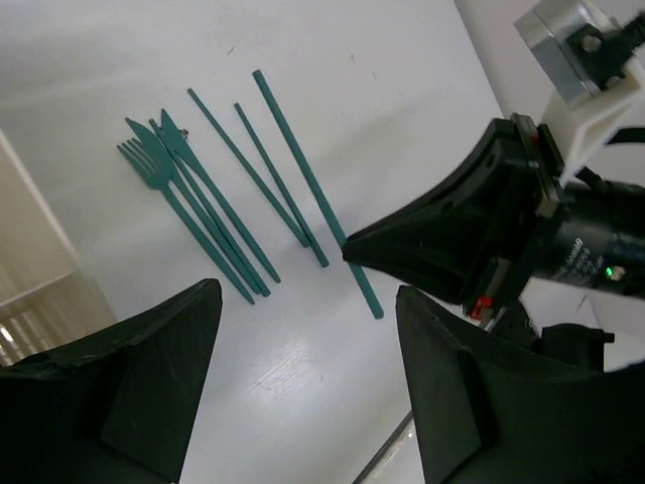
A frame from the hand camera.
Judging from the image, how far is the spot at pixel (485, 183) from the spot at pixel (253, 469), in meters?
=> 0.311 meters
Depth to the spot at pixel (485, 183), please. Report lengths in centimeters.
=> 19.4 centimeters
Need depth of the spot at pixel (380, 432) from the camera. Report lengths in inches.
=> 17.1 inches
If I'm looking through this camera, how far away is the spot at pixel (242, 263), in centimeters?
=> 36.9 centimeters
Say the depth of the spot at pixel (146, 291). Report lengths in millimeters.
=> 321 millimeters
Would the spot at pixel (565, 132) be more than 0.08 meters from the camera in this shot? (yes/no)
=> yes
